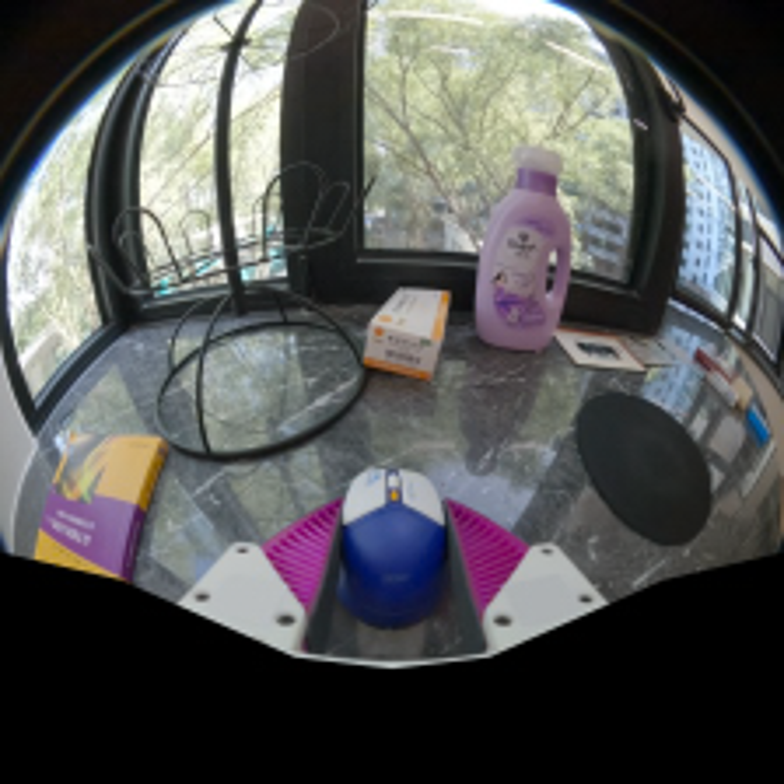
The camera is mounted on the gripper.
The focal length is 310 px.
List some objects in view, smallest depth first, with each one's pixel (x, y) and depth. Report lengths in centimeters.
- purple detergent bottle: [526, 225], 28.7 cm
- white and orange box: [407, 334], 29.8 cm

